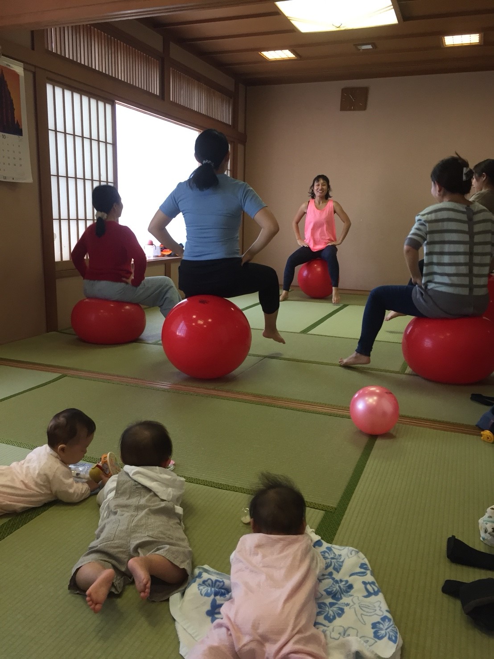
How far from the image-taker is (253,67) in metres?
6.04

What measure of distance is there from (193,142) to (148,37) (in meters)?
1.51

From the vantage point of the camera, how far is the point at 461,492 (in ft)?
5.63

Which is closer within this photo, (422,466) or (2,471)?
(2,471)

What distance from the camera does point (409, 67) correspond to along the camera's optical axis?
574 centimetres

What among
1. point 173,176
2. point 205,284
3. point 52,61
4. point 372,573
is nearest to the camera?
point 372,573

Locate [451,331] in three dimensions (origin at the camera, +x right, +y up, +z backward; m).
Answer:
(1.06, -0.01, -2.73)

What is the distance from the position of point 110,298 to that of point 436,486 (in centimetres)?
254

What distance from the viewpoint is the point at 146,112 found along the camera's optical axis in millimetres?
4887

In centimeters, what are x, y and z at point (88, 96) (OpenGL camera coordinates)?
(-126, 186, -419)

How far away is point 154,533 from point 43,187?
3.17 meters

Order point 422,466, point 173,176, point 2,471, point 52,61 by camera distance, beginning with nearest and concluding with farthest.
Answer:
point 2,471, point 422,466, point 52,61, point 173,176

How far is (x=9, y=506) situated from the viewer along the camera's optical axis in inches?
60.6

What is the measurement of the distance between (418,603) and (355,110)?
242 inches

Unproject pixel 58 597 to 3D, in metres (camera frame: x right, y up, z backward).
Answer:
(-0.44, -0.62, -1.22)

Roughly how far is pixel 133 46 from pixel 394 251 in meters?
3.72

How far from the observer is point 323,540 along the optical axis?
1.44 metres

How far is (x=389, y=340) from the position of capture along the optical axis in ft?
13.0

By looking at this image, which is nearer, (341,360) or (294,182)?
(341,360)

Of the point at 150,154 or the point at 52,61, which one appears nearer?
the point at 52,61

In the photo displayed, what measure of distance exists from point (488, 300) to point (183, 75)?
13.4 ft

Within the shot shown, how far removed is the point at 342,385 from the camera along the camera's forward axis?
2836 millimetres

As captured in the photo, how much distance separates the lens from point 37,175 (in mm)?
3752
